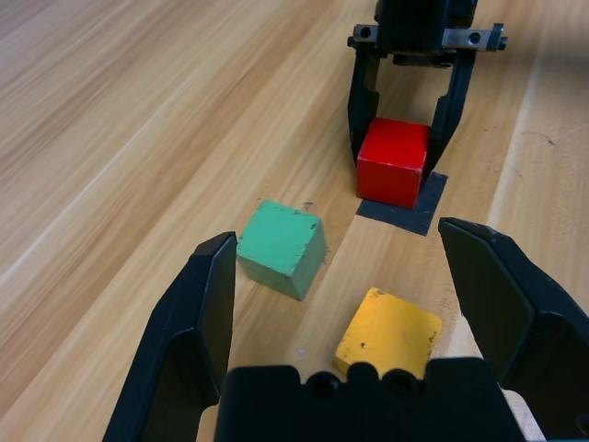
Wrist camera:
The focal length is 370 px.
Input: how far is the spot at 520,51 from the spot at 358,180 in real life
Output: 20.5 centimetres
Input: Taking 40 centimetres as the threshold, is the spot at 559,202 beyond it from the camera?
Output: nope
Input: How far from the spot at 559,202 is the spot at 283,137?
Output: 20.6 centimetres
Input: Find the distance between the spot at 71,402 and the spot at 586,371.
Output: 25.2 centimetres
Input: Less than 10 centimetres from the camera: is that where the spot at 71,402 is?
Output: nope
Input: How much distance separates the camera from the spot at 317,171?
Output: 28.5 centimetres
